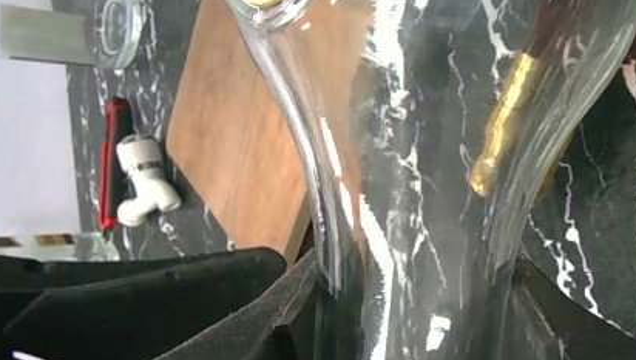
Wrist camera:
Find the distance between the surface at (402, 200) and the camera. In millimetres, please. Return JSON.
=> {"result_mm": 105}
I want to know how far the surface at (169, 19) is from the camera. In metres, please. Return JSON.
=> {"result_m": 0.685}
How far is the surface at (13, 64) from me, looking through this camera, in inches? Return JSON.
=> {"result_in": 38.0}
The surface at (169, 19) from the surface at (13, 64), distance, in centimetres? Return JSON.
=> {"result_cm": 38.3}
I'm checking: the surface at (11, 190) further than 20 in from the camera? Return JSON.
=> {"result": true}
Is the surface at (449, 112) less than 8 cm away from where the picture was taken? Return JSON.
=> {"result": false}
